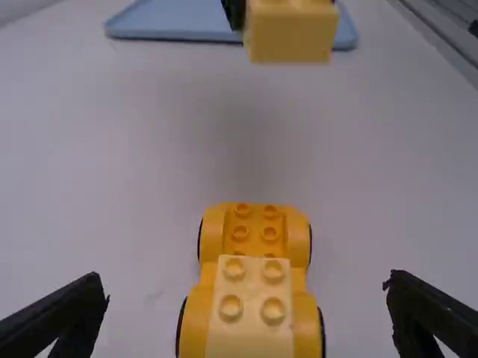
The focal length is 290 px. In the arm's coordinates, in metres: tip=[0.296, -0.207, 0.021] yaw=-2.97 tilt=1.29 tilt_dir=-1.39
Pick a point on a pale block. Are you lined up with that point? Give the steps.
Pale block: pixel (252, 312)
Going straight down, the gripper lands at: (249, 316)
Gap right in the image ~ 0.001 m
Gap up in the image ~ 0.002 m
Image right, in the arm's axes = (cos(yaw), sin(yaw)) = (cos(-2.97), sin(-2.97)) = (-0.985, -0.171)
Image up, in the arm's axes = (-sin(yaw), cos(yaw)) = (0.171, -0.985)
Move = gap right * image right + gap up * image up = 0.001 * (-0.985, -0.171) + 0.002 * (0.171, -0.985) = (-0.001, -0.002) m
New position = tip + move = (0.296, -0.207) + (-0.001, -0.002) = (0.295, -0.209) m
Distance to move = sqrt((-0.001)**2 + (-0.002)**2) = 0.002 m
Lined up (within 0.02 m)? 0.002 < 0.02, so yes
